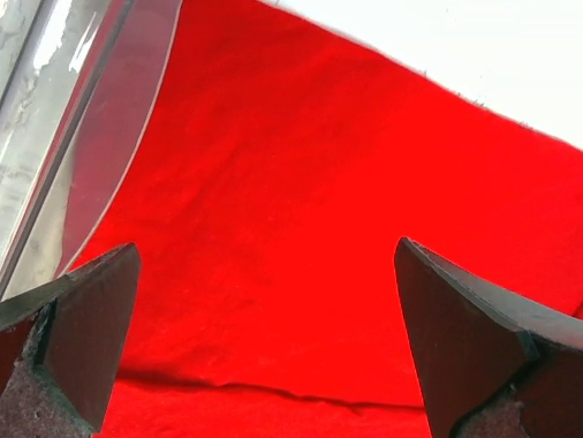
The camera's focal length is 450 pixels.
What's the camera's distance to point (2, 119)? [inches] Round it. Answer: Somewhere near 7 inches.
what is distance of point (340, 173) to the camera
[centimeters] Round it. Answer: The depth is 23 centimeters.
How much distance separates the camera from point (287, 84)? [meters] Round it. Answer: Maybe 0.20 meters.
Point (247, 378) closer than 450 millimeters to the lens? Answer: yes
